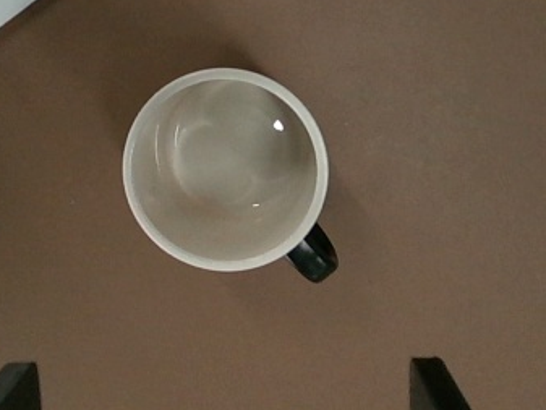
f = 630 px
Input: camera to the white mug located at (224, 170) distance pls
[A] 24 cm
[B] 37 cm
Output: [B]
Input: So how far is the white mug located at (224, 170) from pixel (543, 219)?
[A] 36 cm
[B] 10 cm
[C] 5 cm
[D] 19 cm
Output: [D]
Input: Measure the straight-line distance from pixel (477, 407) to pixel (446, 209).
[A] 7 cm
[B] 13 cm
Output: [B]
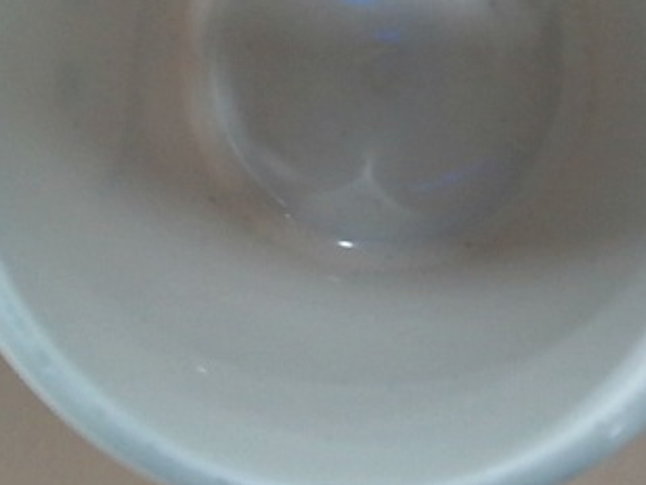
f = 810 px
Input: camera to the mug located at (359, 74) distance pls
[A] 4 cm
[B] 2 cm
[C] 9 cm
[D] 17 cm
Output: [D]
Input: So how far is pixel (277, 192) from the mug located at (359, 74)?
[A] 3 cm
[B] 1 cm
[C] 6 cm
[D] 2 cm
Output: [A]
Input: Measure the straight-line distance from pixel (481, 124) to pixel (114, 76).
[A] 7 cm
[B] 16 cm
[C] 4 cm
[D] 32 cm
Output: [A]
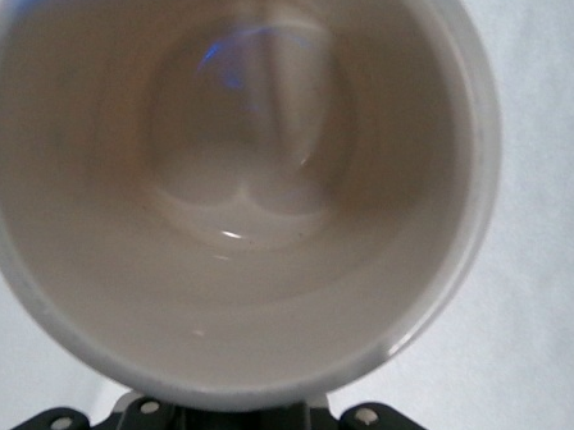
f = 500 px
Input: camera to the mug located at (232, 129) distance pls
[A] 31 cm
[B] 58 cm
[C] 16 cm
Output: [C]
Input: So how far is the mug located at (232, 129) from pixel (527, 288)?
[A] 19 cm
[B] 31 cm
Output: [A]
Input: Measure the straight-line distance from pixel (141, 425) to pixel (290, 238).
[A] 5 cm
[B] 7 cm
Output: [B]
